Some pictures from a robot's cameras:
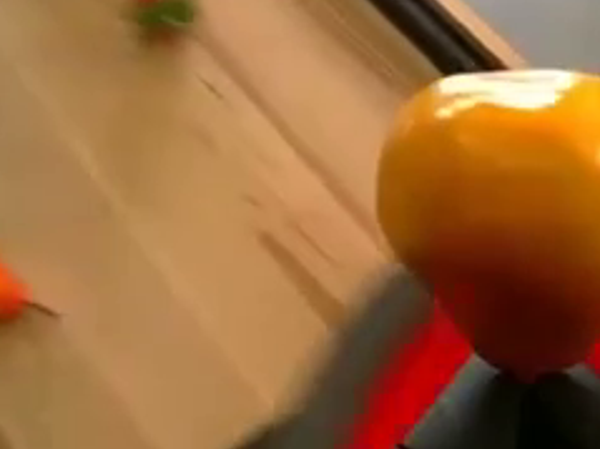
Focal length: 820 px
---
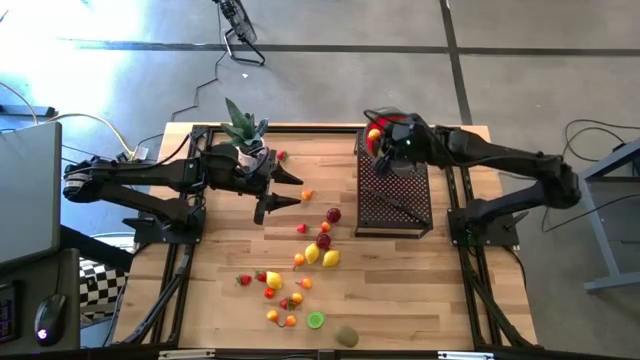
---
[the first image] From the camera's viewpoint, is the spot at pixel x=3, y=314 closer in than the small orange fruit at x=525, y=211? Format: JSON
{"estimate": false}
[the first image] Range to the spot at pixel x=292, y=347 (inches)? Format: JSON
{"estimate_in": 14.6}
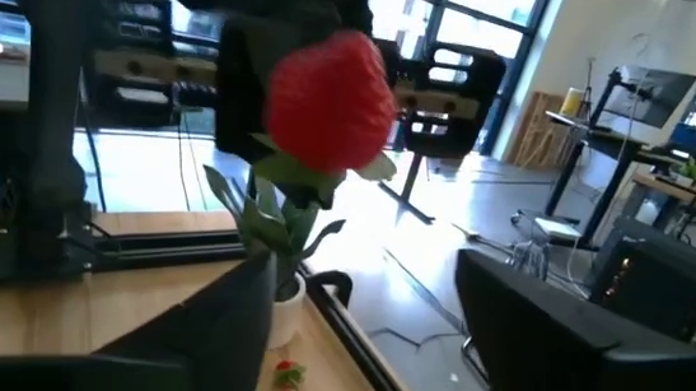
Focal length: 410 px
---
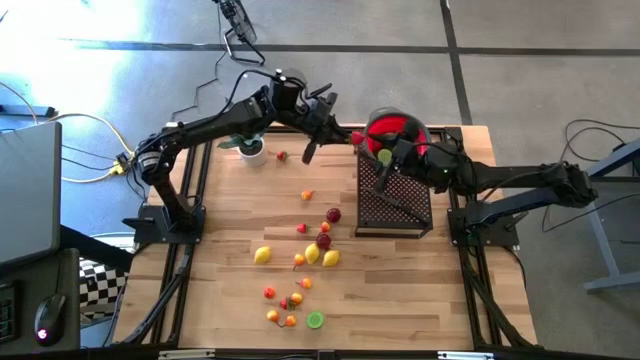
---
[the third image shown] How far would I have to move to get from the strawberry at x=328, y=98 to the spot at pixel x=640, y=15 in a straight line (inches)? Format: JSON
{"estimate_in": 237.7}
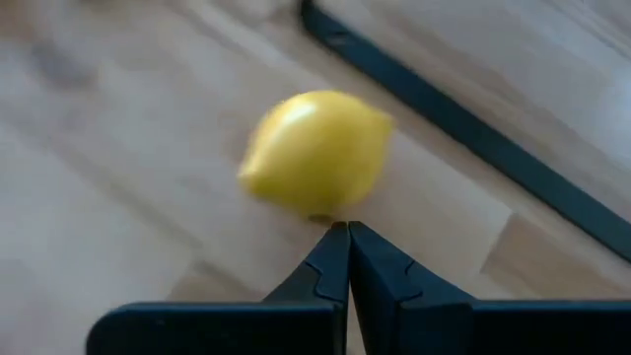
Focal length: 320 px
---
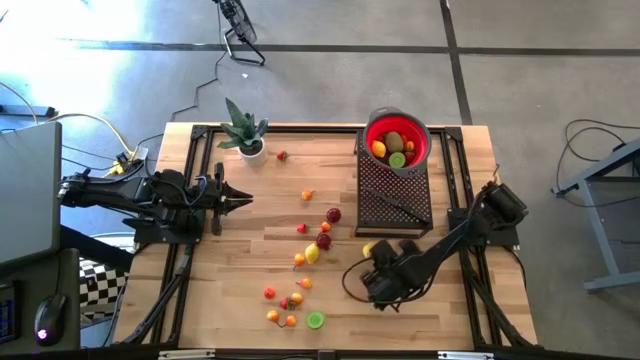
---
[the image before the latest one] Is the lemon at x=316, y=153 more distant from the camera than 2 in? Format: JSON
{"estimate": true}
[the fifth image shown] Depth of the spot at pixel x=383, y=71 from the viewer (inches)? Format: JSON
{"estimate_in": 5.9}
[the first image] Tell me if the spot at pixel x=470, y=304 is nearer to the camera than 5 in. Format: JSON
{"estimate": true}
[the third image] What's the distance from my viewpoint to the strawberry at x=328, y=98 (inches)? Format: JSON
{"estimate_in": 3.4}
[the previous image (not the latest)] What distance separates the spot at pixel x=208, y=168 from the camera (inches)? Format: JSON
{"estimate_in": 5.4}
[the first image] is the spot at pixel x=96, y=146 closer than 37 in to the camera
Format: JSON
{"estimate": true}
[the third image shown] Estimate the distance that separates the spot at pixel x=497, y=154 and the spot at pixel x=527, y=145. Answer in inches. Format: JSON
{"estimate_in": 14.5}
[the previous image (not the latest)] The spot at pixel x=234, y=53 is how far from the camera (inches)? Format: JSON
{"estimate_in": 5.8}
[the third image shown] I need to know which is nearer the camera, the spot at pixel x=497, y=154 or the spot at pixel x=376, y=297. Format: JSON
{"estimate": "spot at pixel x=376, y=297"}
